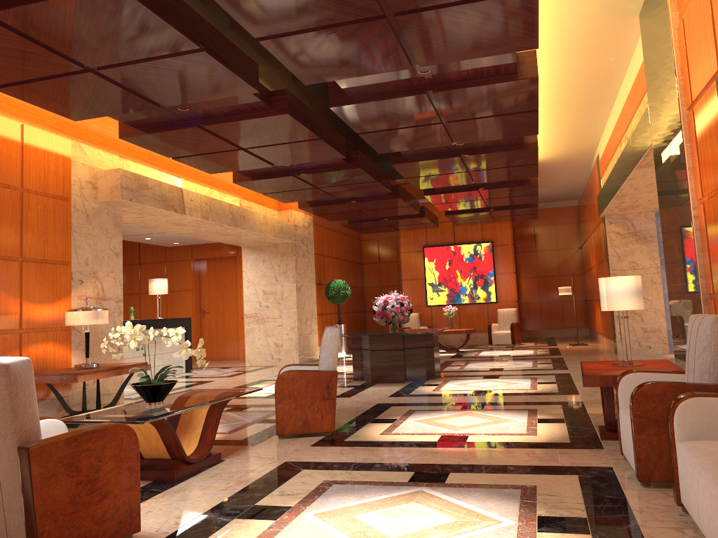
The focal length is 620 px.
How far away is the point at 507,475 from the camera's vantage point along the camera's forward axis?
3.98m

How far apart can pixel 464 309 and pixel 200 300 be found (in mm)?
7299

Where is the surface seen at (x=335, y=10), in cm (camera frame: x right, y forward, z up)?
(-17, 453, 170)

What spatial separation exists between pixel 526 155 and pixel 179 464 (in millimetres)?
6805

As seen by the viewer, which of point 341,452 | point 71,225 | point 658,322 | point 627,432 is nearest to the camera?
point 627,432

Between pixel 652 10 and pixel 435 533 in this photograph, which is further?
pixel 652 10

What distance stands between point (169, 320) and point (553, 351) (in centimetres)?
824

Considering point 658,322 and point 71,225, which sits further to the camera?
point 658,322

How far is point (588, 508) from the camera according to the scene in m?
3.26

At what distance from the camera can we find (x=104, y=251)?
842cm

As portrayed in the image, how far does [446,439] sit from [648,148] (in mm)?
4083

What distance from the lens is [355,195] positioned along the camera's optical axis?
1173 centimetres

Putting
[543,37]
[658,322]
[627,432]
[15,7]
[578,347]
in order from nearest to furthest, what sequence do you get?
[627,432] → [15,7] → [543,37] → [658,322] → [578,347]

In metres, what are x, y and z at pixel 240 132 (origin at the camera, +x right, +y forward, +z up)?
(-1.42, 7.40, 1.33)

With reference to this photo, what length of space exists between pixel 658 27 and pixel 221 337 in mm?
12988

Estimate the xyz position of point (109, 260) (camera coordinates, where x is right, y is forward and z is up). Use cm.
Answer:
(-341, 848, -23)

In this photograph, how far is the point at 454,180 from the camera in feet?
35.5

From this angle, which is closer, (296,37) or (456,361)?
(296,37)

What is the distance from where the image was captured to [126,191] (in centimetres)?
840

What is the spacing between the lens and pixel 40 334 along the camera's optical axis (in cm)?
716

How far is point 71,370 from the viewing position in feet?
22.4

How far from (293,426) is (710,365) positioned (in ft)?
11.0

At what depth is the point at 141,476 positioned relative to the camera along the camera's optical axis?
14.2ft
